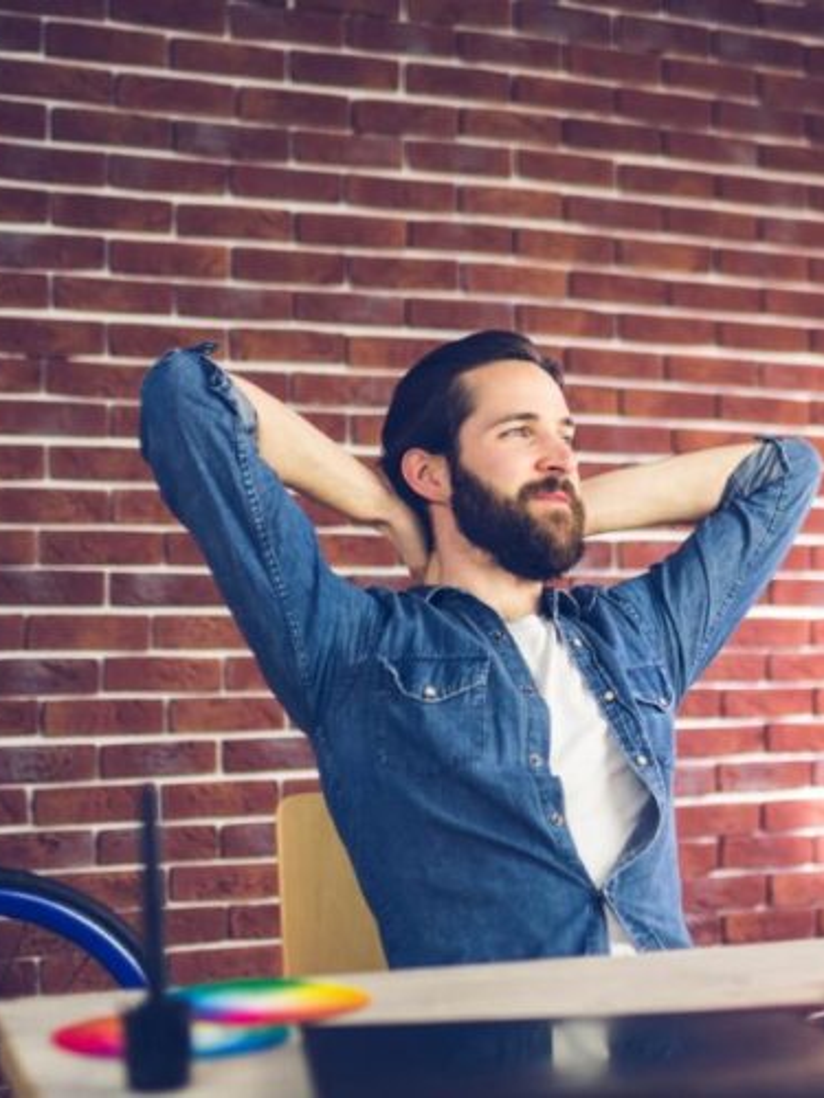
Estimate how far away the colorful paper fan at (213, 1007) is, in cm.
94.7
